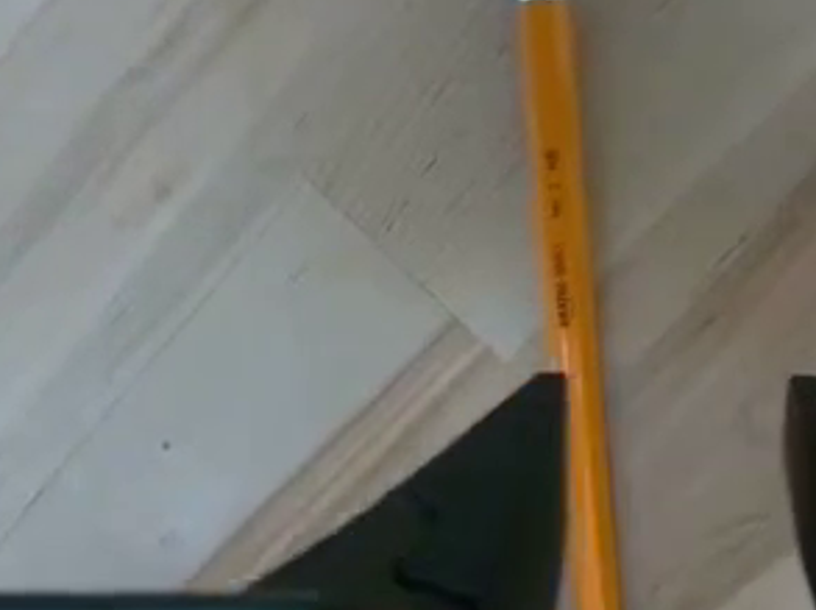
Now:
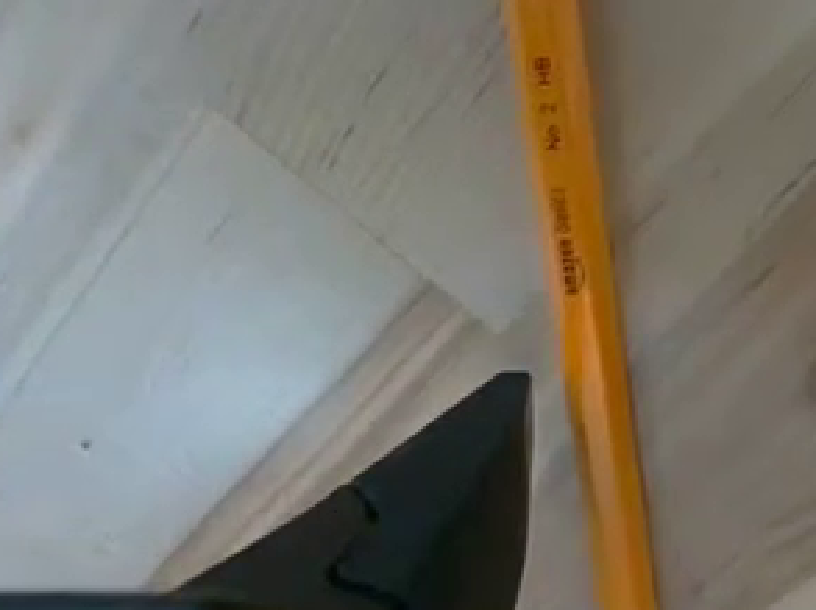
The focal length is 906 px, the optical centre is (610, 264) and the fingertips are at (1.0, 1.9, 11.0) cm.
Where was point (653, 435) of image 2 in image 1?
[622, 450]
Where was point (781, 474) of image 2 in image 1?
[722, 488]
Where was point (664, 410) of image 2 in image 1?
[631, 427]
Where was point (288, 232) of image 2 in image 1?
[351, 276]
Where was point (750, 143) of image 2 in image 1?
[698, 220]
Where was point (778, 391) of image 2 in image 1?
[721, 415]
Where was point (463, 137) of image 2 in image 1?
[490, 208]
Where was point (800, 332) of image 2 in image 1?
[739, 365]
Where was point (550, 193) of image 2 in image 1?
[551, 248]
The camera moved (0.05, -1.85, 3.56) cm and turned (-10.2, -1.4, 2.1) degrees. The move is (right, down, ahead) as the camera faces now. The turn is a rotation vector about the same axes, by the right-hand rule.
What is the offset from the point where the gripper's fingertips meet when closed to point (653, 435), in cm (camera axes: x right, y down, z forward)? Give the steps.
In image 1: (622, 450)
Lens distortion: small
Corrected for the turn = (622, 450) rotated by (10.2, 1.4, -2.1) degrees = (647, 285)
Shift in y = 285 - 435 = -150 px
Pixels from centre = 285 - 264 = 21 px
Depth = (focal length * move down - pixels from centre * move ahead) / shift = (906 * (-1.85) - 21 * 3.56) / (-150) = (-1676.1 - 74.76) / (-150) = -1750.86 / (-150) = 11.7 cm
Right of the camera = (x - centre x) * depth / focal length = (653 - 610) * 11.7 / 906 = 0.6 cm
Down from the camera = (y - centre y) * depth / focal length = (435 - 264) * 11.7 / 906 = 2.2 cm
From the fingertips = (right, down, depth) - fingertips = (0.6, 2.2, 11.7) - (1.0, 1.9, 11.0) = (-0.4, 0.3, 0.7) cm
Would the fingertips close on that exact spot? maybe
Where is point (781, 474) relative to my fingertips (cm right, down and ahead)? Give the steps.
In image 1: (722, 488)
Lens distortion: small
Corrected for the turn = (722, 488) rotated by (10.2, 1.4, -2.1) degrees = (746, 318)
Shift in y = 318 - 474 = -156 px
Pixels from centre = 318 - 264 = 54 px
Depth = (focal length * move down - pixels from centre * move ahead) / shift = (906 * (-1.85) - 54 * 3.56) / (-156) = (-1676.1 - 192.24) / (-156) = -1868.34 / (-156) = 12.0 cm
Right of the camera = (x - centre x) * depth / focal length = (781 - 610) * 12.0 / 906 = 2.3 cm
Down from the camera = (y - centre y) * depth / focal length = (474 - 264) * 12.0 / 906 = 2.8 cm
From the fingertips = (right, down, depth) - fingertips = (2.3, 2.8, 12.0) - (1.0, 1.9, 11.0) = (1.3, 0.9, 1.0) cm
Would the fingertips close on that exact spot? maybe
